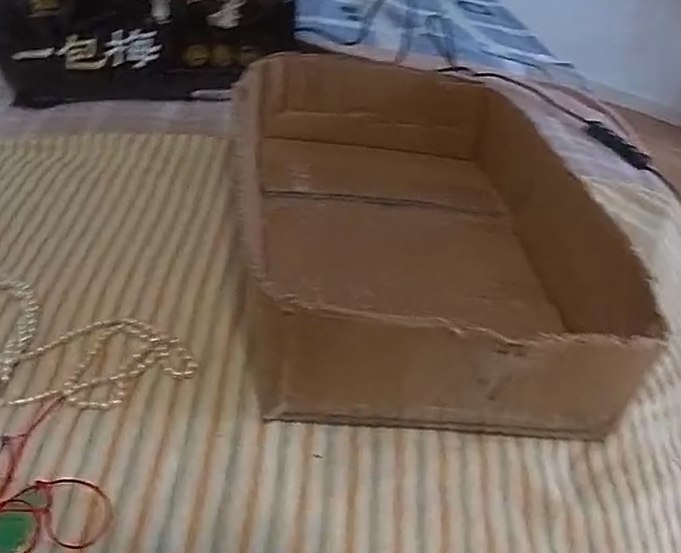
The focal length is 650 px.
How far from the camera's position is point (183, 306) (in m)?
0.296

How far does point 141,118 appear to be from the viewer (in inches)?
18.10

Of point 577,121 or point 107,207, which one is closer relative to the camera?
point 107,207

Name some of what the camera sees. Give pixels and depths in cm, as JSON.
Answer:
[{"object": "empty cardboard box", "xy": [433, 258], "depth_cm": 35.1}, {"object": "black printed box", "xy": [139, 5], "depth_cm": 44.8}]

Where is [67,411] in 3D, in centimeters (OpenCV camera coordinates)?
(-11.0, 5.3, 24.0)

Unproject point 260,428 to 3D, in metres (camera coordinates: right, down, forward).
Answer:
(-0.031, 0.060, 0.249)

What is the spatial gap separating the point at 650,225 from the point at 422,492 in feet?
1.029

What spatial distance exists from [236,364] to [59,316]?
8.8cm

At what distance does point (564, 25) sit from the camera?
5.585 feet

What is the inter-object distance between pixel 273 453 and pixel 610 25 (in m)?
1.874

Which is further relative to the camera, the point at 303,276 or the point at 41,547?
the point at 303,276

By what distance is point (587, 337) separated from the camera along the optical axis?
0.222 metres

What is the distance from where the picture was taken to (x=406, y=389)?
236 mm

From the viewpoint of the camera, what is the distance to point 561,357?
0.738ft

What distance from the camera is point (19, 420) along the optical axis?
9.14 inches

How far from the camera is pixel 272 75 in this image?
41.4 cm

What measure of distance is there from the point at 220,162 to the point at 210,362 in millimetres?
182

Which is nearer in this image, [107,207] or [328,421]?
[328,421]
